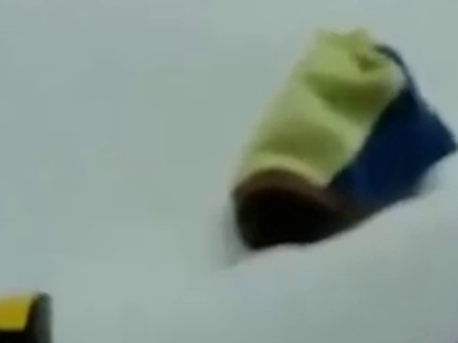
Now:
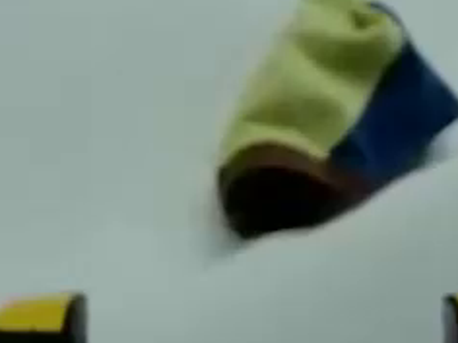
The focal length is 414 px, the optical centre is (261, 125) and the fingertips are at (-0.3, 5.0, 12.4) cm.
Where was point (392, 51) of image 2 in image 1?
[392, 94]
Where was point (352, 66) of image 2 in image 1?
[355, 105]
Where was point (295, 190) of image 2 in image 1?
[298, 212]
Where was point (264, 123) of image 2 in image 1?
[275, 151]
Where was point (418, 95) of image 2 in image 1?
[413, 133]
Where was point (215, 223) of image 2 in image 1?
[228, 236]
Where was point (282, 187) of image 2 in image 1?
[287, 207]
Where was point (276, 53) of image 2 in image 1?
[288, 88]
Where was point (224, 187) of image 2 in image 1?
[237, 205]
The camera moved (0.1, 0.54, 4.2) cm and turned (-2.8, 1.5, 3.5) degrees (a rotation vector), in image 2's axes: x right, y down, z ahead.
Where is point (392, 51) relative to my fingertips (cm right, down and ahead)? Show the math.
Match in image 1: (392, 94)
Lens distortion: too large to triangulate
Depth by eye: about 31.3 cm
Right of the camera: about 10.4 cm
Down from the camera: about -5.9 cm
Offset = (right, down, depth) - fingertips = (10.4, -5.9, 31.3) - (-0.3, 5.0, 12.4) = (10.7, -10.9, 18.9) cm
If I closed now, would that point be between the fingertips? no
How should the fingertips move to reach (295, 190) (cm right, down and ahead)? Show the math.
Match in image 1: (298, 212)
Lens distortion: small
Without the rotation = (298, 212) rotated by (2.8, -1.5, -3.5) degrees = (291, 189)
Shift in x = 291 - 295 = -4 px, too small to triangulate
Depth by eye: about 27.0 cm
Right of the camera = (x - centre x) * depth / focal length = (295 - 261) * 27.0 / 414 = 2.2 cm
Down from the camera = (y - centre y) * depth / focal length = (190 - 125) * 27.0 / 414 = 4.2 cm
Offset = (right, down, depth) - fingertips = (2.2, 4.2, 27.0) - (-0.3, 5.0, 12.4) = (2.5, -0.8, 14.6) cm
If I closed now, would that point be between the fingertips? no
